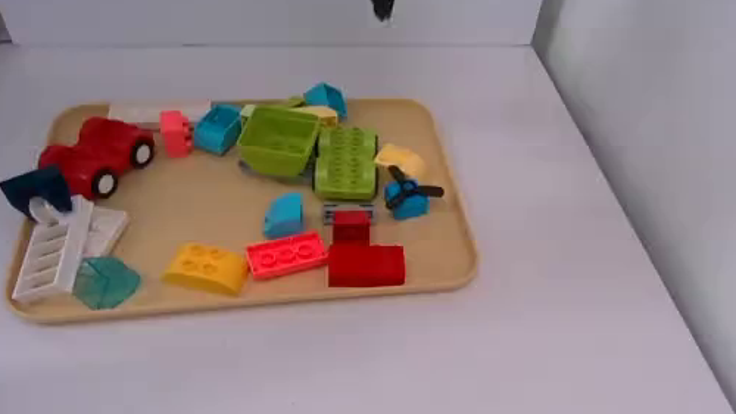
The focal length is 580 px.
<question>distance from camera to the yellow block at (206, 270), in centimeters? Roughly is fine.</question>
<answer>46 cm</answer>
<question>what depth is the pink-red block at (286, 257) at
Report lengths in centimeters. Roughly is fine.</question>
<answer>49 cm</answer>
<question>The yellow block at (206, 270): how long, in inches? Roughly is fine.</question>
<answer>2 in</answer>
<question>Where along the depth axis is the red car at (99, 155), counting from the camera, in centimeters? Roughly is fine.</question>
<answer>51 cm</answer>
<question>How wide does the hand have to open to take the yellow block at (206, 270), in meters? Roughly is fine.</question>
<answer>0.04 m</answer>
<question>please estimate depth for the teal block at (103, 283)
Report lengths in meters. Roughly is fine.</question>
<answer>0.45 m</answer>
